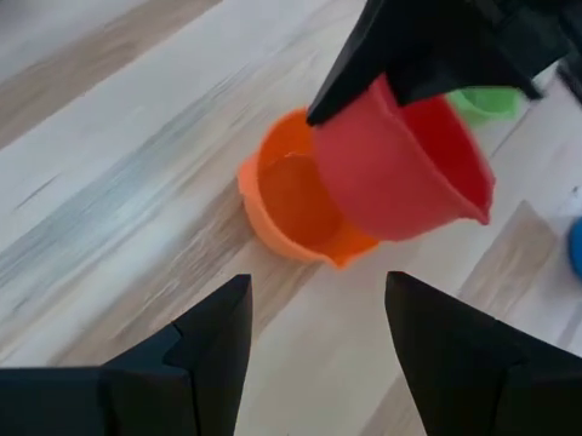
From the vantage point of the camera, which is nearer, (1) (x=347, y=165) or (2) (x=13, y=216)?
(1) (x=347, y=165)

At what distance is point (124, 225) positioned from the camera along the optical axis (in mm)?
220

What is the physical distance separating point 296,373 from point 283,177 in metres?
0.123

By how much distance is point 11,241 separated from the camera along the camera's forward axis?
0.198 m

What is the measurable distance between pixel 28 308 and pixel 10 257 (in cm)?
2.8

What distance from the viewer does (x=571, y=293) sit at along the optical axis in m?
0.328

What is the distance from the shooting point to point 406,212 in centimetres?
16.3

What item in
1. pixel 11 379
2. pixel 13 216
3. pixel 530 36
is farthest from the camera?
pixel 13 216

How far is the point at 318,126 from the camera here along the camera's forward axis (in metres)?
0.175

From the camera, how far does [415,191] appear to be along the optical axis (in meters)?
0.154

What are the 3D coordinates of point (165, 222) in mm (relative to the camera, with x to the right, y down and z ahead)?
(-74, 3, 229)

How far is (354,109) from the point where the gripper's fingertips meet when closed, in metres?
0.082

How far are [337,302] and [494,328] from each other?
0.189 meters

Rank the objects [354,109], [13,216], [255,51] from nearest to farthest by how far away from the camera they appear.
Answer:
[354,109] → [13,216] → [255,51]

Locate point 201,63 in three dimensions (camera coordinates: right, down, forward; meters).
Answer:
(-0.059, -0.102, 0.258)

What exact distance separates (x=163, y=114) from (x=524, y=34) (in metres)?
0.192

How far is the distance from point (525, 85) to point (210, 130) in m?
0.176

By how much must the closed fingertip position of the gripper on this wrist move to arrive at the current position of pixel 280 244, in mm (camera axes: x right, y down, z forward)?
(-13, -6, 108)

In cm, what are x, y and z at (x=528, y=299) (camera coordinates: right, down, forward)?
(18.9, 6.5, 31.4)

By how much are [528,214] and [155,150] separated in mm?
295

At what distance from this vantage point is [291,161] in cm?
26.3

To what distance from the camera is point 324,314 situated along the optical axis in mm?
252

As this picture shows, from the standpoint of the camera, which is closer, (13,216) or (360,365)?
(13,216)

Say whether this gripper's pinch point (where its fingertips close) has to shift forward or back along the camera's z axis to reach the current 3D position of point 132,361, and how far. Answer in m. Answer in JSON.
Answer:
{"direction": "back", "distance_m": 0.050}

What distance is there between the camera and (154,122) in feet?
0.783

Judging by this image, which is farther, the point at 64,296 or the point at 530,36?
the point at 64,296

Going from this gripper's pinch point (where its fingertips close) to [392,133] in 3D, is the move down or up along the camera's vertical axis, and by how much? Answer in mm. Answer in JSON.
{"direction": "up", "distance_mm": 52}
